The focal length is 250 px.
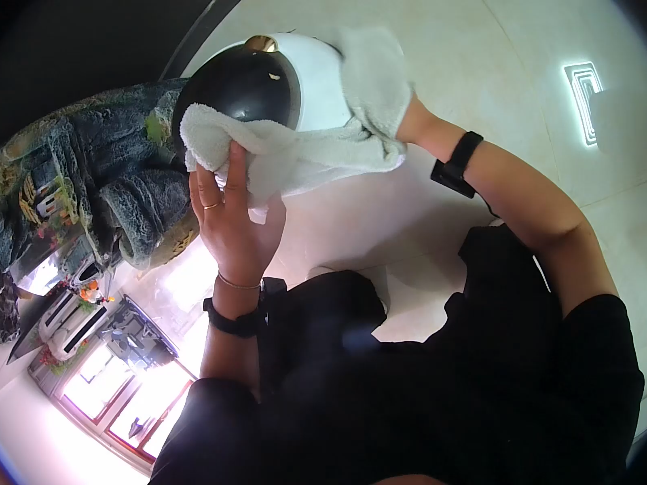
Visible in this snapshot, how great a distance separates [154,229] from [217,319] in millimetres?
198

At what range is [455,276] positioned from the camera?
1.898 feet

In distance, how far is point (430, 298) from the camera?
2.199ft

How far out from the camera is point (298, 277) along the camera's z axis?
79.3 cm

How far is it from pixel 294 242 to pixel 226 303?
1.688 feet

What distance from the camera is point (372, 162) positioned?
279mm

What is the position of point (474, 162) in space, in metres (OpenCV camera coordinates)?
(0.162, -0.086, 0.221)

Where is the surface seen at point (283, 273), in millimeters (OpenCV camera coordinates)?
(-133, 101, 816)

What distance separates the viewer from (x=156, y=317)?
335.1 cm

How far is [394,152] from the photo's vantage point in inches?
12.33

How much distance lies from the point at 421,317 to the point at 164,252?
74.8 cm

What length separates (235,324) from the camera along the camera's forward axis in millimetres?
280

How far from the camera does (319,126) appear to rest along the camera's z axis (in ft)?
0.843

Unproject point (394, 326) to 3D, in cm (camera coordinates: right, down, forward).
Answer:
(23.9, 28.4, 78.1)

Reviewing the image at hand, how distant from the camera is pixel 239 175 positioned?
8.37 inches

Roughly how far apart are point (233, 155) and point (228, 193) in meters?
0.036
